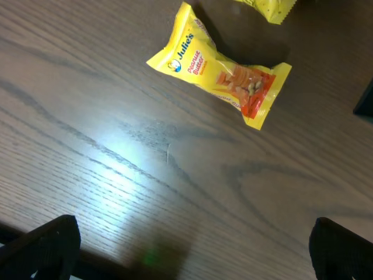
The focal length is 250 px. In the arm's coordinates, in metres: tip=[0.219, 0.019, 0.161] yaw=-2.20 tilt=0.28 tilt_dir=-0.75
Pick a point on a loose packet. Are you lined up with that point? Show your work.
Loose packet: pixel (219, 66)
Spot straight below the gripper: (186, 142)
Error right in the picture: about 0.027 m
Error up in the picture: about 0.074 m
Picture right, in the arm's axes = (cos(yaw), sin(yaw)) = (cos(-2.20), sin(-2.20)) = (-0.589, -0.808)
Picture up, in the arm's axes = (-sin(yaw), cos(yaw)) = (0.808, -0.589)
Move = error right * picture right + error up * picture up = 0.027 * (-0.589, -0.808) + 0.074 * (0.808, -0.589) = (0.044, -0.065) m
Goal = tip + move = (0.219, 0.019) + (0.044, -0.065) = (0.263, -0.046) m
Length of the move = sqrt(0.044^2 + (-0.065)^2) = 0.078 m
Lined up (within 0.02 m)? 0.078 >= 0.02, so no
